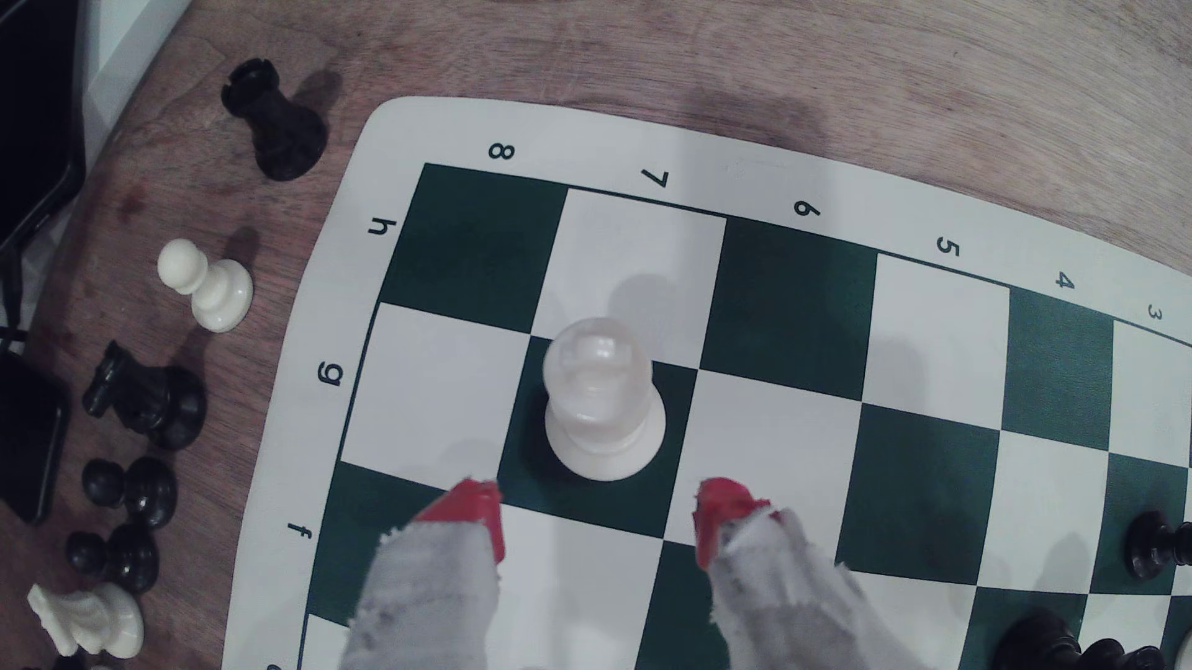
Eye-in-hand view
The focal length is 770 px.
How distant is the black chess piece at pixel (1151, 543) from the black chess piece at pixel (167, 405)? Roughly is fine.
roughly 24 cm
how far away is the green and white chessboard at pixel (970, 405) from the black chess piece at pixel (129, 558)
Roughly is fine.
roughly 21 cm
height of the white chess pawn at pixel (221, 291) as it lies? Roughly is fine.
roughly 3 cm
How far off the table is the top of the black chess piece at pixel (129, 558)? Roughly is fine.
roughly 3 cm
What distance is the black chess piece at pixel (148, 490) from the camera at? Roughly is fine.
roughly 15 cm
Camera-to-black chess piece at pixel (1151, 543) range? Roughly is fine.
roughly 14 cm
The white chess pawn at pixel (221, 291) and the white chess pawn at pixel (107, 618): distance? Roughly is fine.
roughly 9 cm
